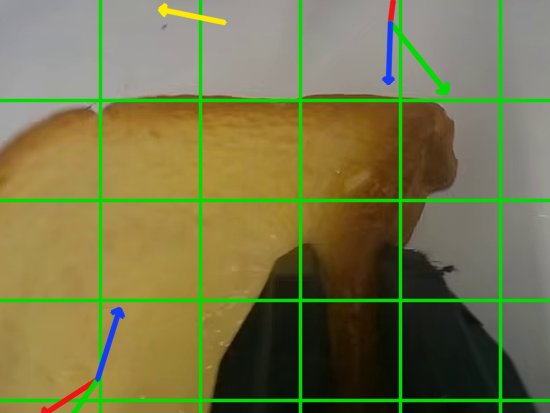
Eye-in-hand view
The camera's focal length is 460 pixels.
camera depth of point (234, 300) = 9.7 cm.
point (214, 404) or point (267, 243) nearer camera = Point (214, 404).
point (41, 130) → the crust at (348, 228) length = 10.8 cm.
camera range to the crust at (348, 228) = 9.3 cm.
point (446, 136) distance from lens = 10.1 cm.
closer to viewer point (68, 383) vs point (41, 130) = Point (68, 383).
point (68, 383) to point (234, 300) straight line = 4.3 cm.
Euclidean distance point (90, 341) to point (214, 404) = 5.5 cm.
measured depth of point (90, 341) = 10.7 cm.
